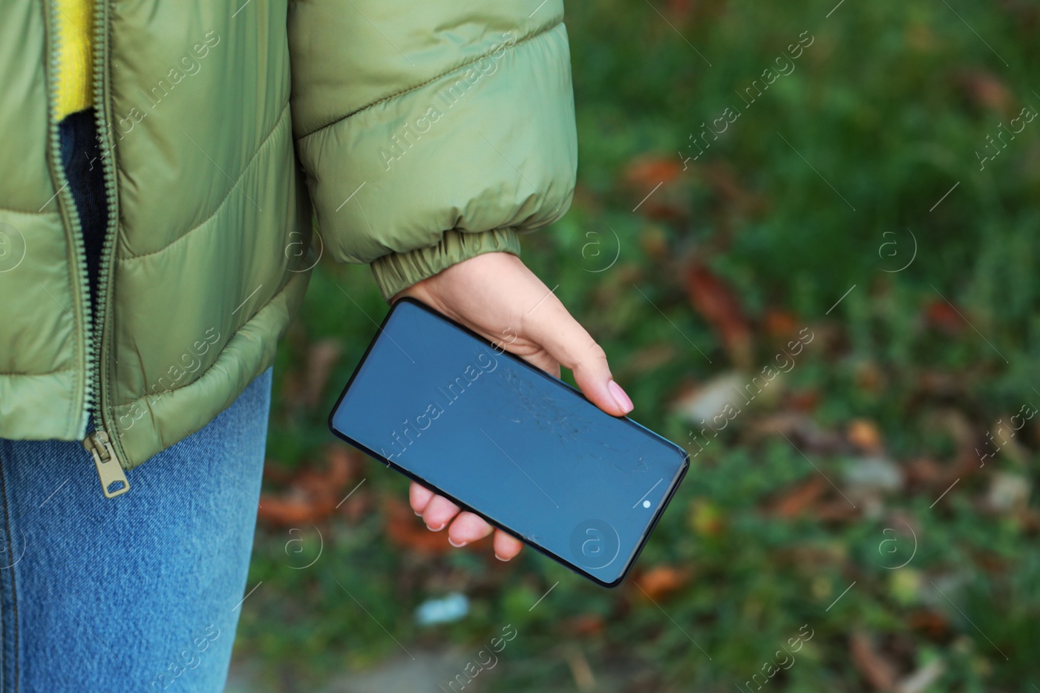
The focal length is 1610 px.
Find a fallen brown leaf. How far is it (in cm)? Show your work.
Location: (721, 311)
Edge pixels: (691, 263), (750, 364)
Size in the image = √((750 - 691)² + (364 - 263)²) = 117 px
Real size ≈ 9.4 cm
Depth = focal length × real size / size in the image = 1610 × 9.4 / 117 = 129.4 cm
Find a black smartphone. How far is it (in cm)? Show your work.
Location: (509, 441)
Edge pixels: (360, 362), (655, 522)
Size in the image = √((655 - 360)² + (522 - 362)²) = 336 px
Real size ≈ 15.1 cm
Depth = focal length × real size / size in the image = 1610 × 15.1 / 336 = 72.4 cm
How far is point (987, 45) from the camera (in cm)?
147.3
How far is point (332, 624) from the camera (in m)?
1.130
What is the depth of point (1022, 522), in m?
1.095
